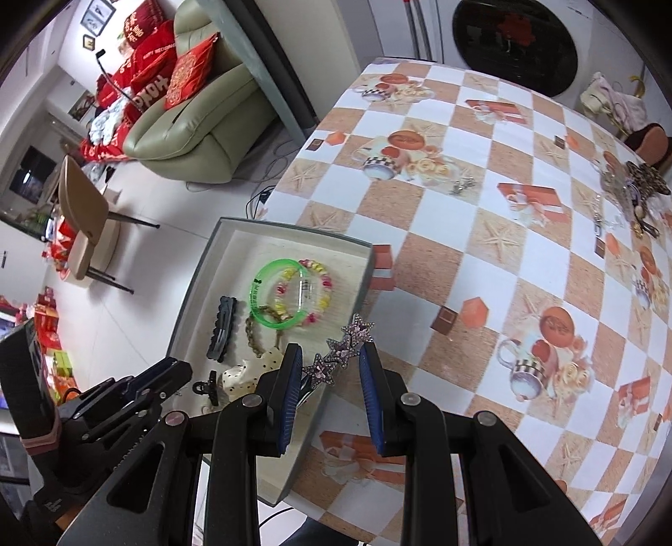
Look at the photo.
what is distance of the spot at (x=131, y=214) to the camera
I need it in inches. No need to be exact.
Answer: Approx. 62 inches
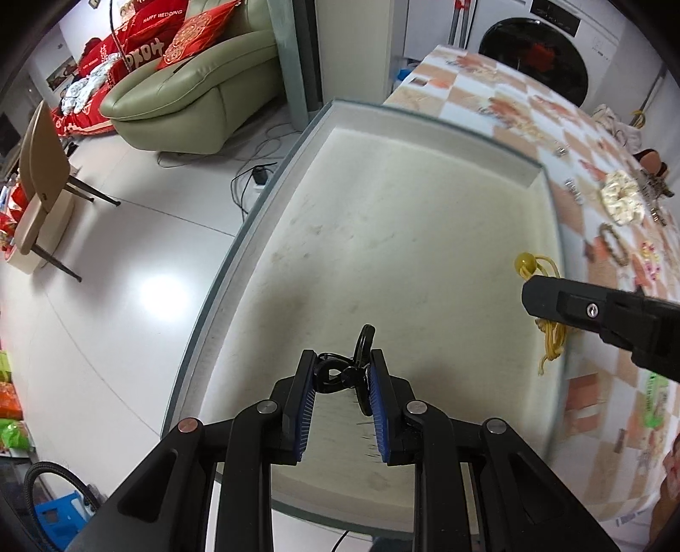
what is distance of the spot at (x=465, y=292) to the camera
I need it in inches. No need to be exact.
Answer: Approx. 6 inches
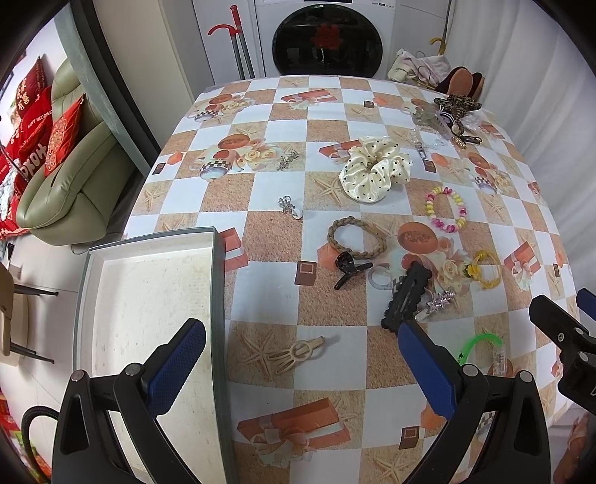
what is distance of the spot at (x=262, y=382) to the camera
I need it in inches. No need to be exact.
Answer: Approx. 7 inches
